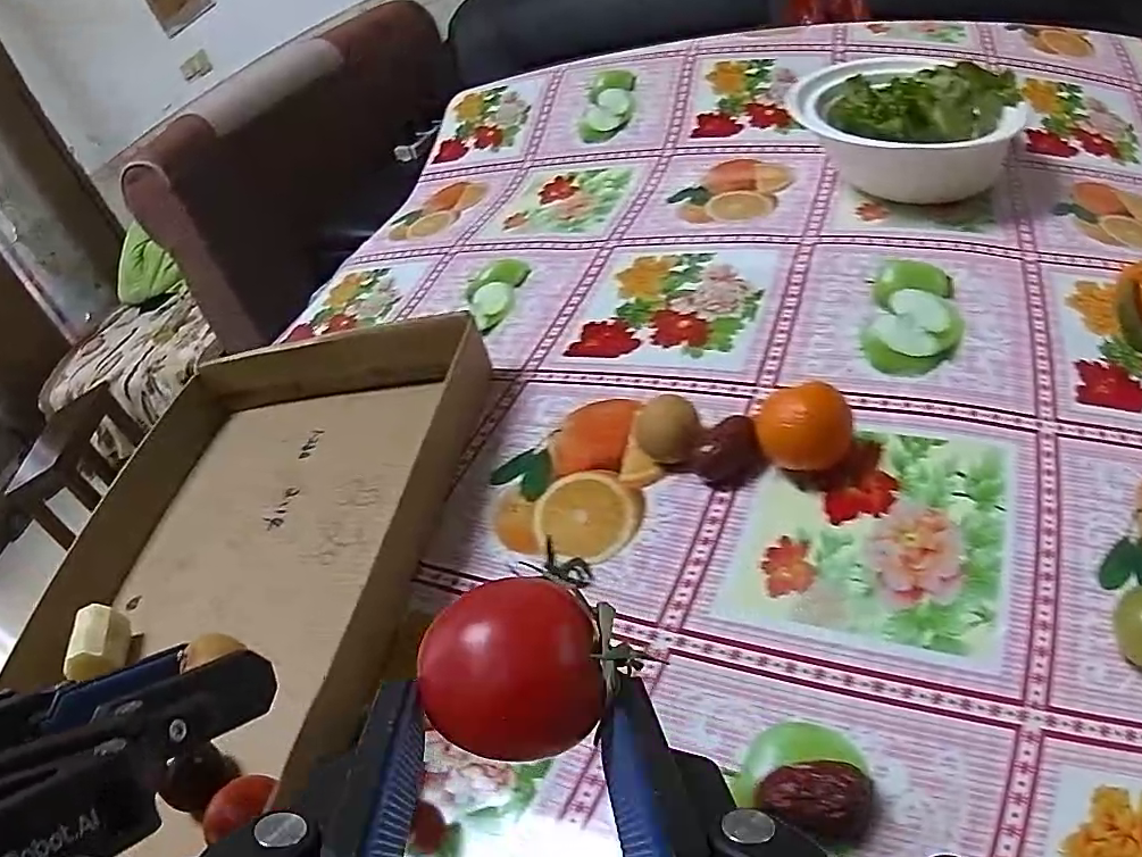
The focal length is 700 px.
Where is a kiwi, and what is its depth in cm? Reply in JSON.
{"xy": [666, 425], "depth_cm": 26.1}
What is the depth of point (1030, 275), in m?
0.25
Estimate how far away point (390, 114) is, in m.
1.53
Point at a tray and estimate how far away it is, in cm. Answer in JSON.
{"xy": [353, 372], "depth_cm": 38.1}
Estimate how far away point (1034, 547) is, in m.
0.18
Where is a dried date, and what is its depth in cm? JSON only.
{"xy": [814, 795], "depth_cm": 15.4}
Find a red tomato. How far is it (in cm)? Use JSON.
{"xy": [513, 667], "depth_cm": 11.0}
